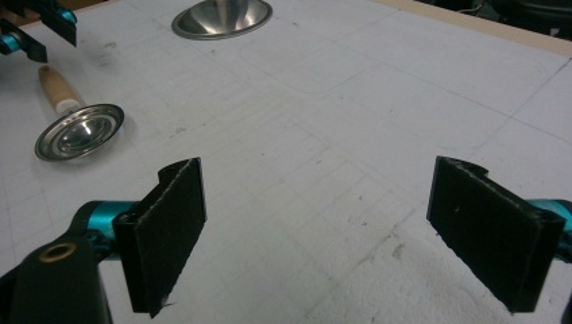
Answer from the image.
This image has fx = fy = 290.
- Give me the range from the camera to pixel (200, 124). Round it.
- about 26cm
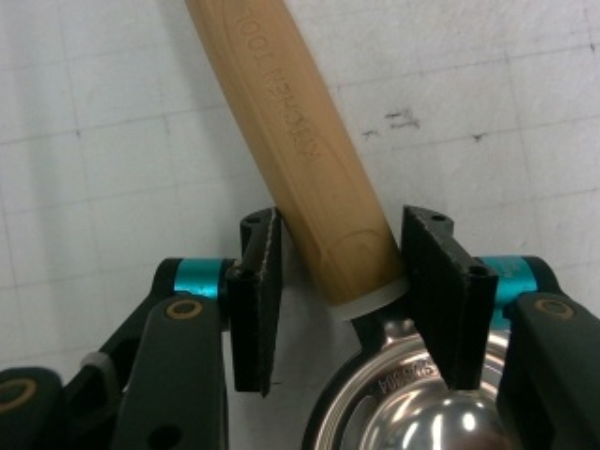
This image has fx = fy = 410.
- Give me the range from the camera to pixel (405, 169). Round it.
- about 11cm
